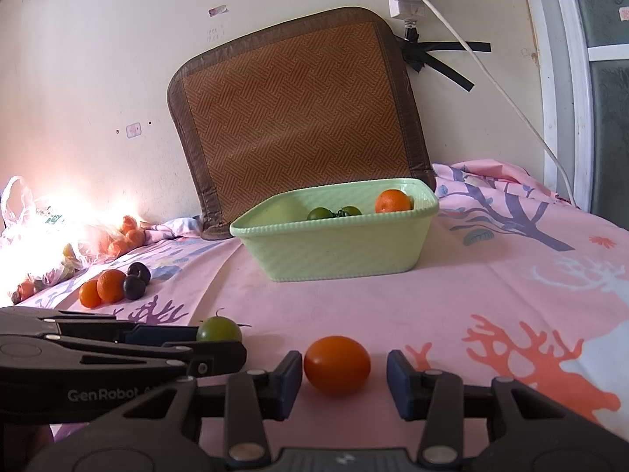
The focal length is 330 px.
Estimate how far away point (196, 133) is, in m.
0.464
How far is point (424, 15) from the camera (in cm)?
38.9
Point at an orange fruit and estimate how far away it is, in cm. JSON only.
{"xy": [337, 364], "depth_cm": 13.0}
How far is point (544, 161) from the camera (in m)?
0.500
